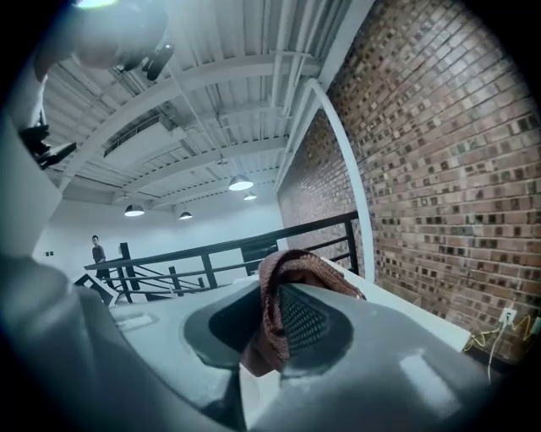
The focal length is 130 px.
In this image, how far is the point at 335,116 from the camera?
947 millimetres

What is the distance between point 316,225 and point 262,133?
8.026 ft

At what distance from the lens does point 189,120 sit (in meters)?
1.58

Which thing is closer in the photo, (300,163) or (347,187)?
(347,187)

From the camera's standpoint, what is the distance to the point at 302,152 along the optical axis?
2.26 m

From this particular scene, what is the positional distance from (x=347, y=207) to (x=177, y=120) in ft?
9.20

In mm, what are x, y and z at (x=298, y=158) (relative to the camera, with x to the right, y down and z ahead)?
(565, -1215, 2481)

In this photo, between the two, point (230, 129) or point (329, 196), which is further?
point (230, 129)

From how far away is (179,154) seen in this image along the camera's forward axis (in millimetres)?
2363

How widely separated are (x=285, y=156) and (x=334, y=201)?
1.83m

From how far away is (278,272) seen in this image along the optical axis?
0.10 metres

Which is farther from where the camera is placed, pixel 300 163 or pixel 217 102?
pixel 300 163

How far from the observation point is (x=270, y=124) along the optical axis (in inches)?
89.34

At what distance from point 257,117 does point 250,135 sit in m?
0.55

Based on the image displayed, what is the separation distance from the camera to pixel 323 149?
1.56 metres

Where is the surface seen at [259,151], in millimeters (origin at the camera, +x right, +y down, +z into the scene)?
(-284, -1483, 2704)

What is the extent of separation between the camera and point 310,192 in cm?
234.1
